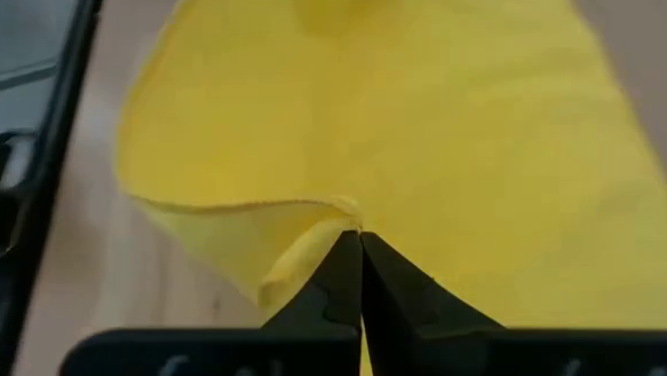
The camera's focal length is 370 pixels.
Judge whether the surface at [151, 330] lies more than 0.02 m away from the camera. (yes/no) yes
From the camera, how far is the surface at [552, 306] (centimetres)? 17 cm
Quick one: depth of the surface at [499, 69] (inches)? 9 in
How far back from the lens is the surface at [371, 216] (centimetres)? 21 cm
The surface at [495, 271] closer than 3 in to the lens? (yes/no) no
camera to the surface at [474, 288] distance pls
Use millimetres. 179 mm
